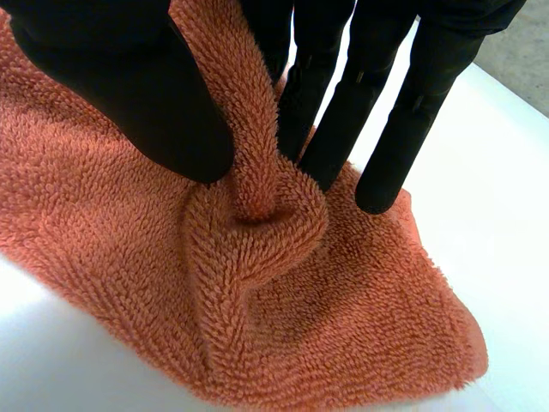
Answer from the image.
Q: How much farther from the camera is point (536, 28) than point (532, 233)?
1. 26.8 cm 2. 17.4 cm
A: 1
